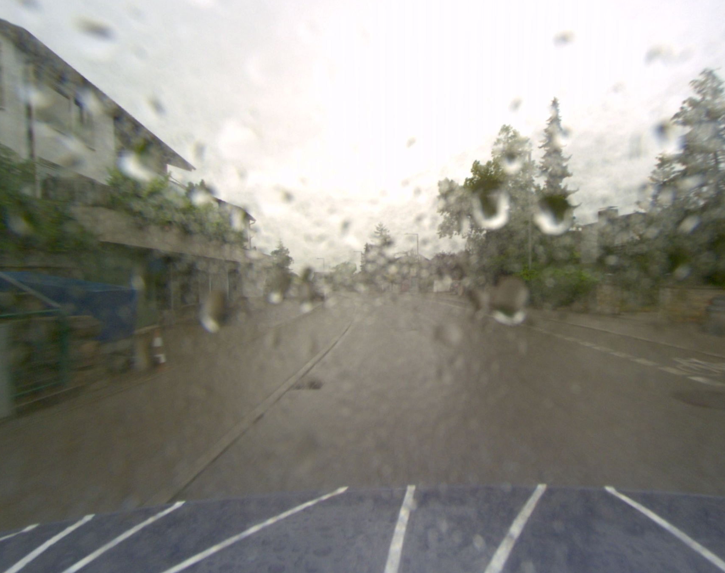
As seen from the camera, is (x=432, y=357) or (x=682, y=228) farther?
(x=682, y=228)

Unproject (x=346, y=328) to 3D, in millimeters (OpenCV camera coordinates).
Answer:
(-487, 1648, 15219)

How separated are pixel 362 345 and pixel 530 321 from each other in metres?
7.34

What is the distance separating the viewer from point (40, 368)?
5.84 m

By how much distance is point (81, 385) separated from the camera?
19.6 ft

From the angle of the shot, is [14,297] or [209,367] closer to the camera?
[14,297]

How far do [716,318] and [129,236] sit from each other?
15.9 metres

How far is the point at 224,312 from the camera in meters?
19.7

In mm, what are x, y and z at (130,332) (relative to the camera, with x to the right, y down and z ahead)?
(-4278, 881, 7943)

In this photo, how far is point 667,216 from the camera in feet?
61.6

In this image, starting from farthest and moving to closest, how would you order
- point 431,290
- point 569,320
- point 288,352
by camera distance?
point 431,290 > point 569,320 > point 288,352

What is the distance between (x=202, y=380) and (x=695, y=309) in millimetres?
13522

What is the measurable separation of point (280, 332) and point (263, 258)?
1719cm

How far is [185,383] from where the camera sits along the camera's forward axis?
23.6ft

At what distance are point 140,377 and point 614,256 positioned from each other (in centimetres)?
2602

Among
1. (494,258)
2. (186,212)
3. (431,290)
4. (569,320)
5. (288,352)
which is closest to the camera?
(288,352)

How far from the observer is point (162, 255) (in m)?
16.1

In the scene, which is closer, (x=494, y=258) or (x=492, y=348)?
(x=492, y=348)

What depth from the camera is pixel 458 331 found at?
12.6 metres

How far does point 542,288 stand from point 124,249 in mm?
16715

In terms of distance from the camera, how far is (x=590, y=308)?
17044 millimetres

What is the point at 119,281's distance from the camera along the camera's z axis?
11959 mm

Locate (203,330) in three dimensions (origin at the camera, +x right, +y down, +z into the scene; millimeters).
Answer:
(-5180, 1480, 13771)
